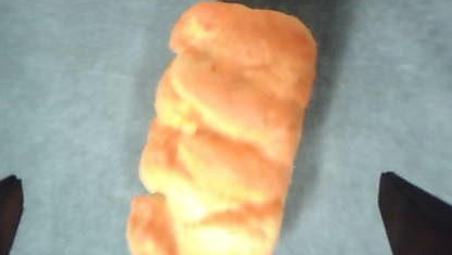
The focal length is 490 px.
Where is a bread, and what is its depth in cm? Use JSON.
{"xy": [223, 147], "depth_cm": 15.9}
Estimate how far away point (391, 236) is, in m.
0.114
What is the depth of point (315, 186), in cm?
19.9
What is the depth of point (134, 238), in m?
0.172
